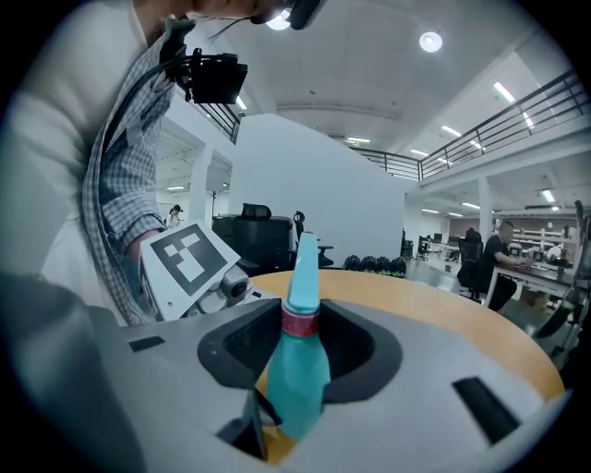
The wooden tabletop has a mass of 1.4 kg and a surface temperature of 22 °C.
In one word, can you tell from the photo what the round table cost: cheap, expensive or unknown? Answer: Unknown
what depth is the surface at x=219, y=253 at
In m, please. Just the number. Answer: 0.13
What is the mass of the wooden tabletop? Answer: 1.4 kg
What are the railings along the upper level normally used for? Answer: They keep people from falling off the edge.
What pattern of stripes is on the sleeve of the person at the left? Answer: The sleeve is not striped; it has a checked pattern.
